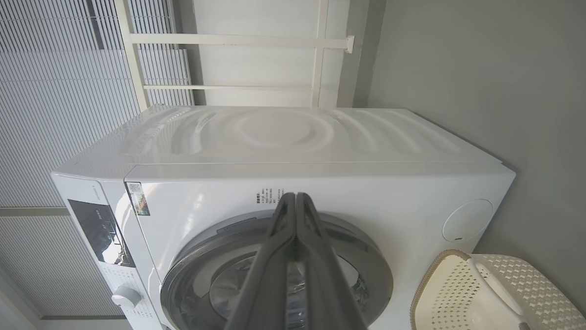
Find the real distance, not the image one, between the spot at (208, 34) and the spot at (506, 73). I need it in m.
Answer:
1.051 metres
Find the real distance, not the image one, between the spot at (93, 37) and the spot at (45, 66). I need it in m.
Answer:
0.279 metres
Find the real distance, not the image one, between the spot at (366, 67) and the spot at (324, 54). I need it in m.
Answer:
0.215 metres
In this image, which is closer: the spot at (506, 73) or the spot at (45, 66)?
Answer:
the spot at (506, 73)
